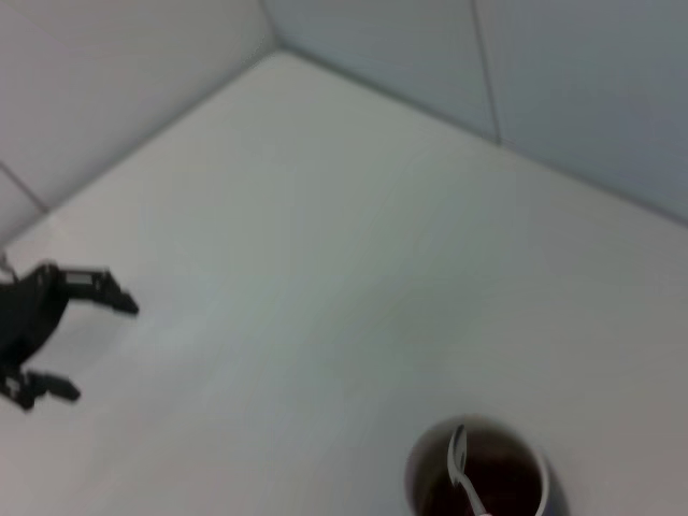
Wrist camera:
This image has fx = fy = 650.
The cup seen at (418, 477) is how far from the camera in m?
approx. 0.380 m
Kindly provide the distance between the point at (347, 399) and the cup seen at (418, 477). Give it in m.
approx. 0.128 m
Looking at this photo, what's the depth of the point at (411, 269) in m?
approx. 0.562 m
camera to the point at (9, 77) distance pls
Give it in m.
approx. 0.712 m
Which is farther from the spot the photo was taken from, the point at (347, 399) or the spoon seen at (458, 472)?
the point at (347, 399)
I want to know how far the point at (669, 332) is from the camera. Give it in m.
approx. 0.455 m
